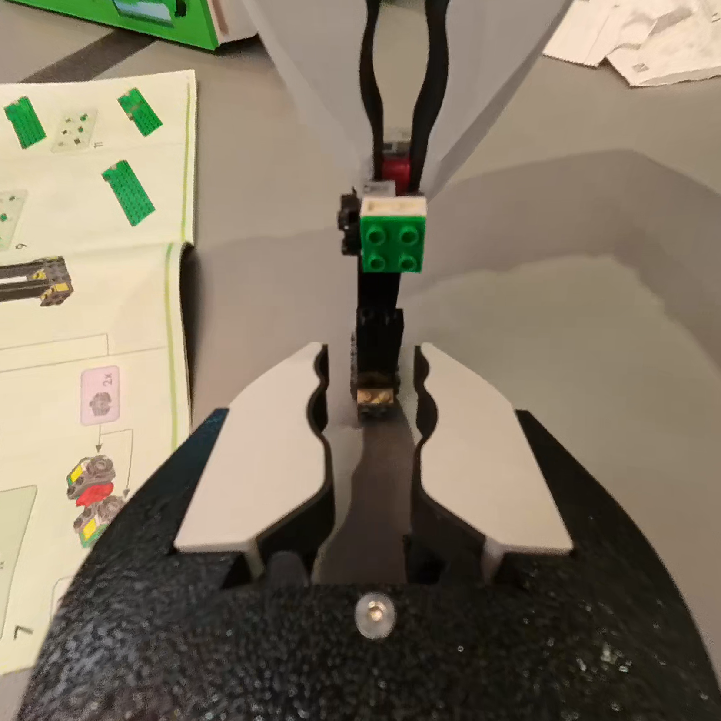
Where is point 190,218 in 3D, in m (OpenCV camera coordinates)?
(-0.104, -0.086, 0.222)

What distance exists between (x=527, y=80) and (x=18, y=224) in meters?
0.400

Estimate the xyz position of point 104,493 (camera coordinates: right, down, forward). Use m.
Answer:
(-0.105, 0.055, 0.146)

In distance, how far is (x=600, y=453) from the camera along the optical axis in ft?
0.504

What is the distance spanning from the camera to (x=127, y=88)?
29.3 cm

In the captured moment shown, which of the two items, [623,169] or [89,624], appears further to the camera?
[623,169]

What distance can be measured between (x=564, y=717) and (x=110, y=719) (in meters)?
0.053

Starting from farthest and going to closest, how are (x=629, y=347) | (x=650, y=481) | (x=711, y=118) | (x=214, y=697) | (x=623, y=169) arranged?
1. (x=711, y=118)
2. (x=623, y=169)
3. (x=629, y=347)
4. (x=650, y=481)
5. (x=214, y=697)

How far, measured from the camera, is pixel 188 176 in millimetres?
241

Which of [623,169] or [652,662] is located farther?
[623,169]

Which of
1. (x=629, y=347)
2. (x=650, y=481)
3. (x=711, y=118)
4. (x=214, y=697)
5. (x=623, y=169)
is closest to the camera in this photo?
(x=214, y=697)

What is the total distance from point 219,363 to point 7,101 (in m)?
0.300

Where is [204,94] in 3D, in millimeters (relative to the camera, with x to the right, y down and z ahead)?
(-125, -214, 296)

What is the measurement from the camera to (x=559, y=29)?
33.6cm

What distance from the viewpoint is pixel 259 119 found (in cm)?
28.0

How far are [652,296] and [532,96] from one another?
0.697 ft

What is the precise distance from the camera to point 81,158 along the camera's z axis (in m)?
0.250

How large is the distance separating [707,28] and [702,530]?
1.487 feet

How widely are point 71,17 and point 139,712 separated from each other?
55.9 cm

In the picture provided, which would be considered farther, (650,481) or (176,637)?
(650,481)

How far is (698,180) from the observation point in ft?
0.806

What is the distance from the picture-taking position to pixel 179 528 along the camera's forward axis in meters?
0.065

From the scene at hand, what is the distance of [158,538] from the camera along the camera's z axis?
63 millimetres
